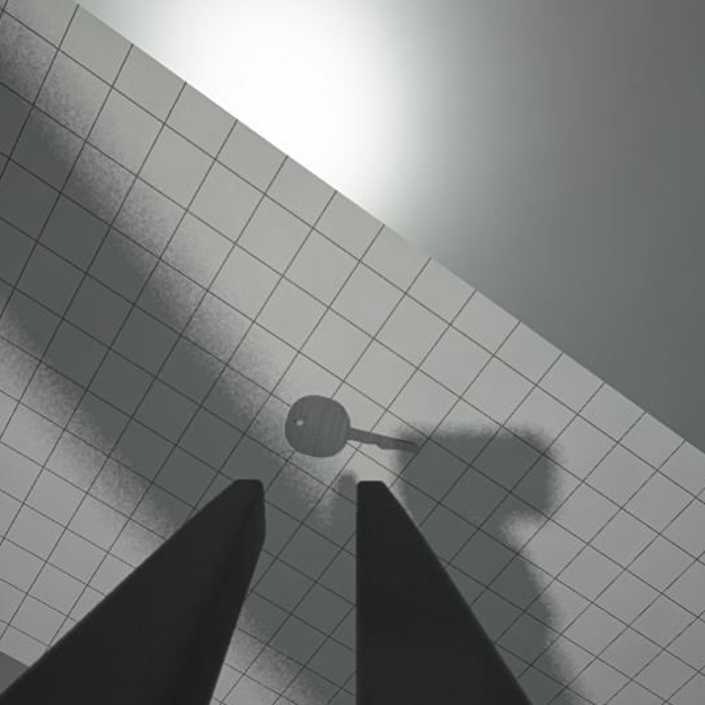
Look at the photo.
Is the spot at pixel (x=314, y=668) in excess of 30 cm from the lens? no
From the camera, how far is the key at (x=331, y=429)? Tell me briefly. It's roughly 17.1 cm from the lens.
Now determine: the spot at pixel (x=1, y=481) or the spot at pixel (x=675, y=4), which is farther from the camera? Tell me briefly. The more distant is the spot at pixel (x=1, y=481).
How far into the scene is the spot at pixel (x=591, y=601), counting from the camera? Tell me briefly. Approximately 18.8 cm.
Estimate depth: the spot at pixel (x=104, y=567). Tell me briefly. Looks like 19.3 cm.
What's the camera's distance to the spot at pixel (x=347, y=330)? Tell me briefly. Its depth is about 16.5 cm.
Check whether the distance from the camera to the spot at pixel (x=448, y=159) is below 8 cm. no
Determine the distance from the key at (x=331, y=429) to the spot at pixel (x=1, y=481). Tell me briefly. Roughly 16.0 cm in a straight line.
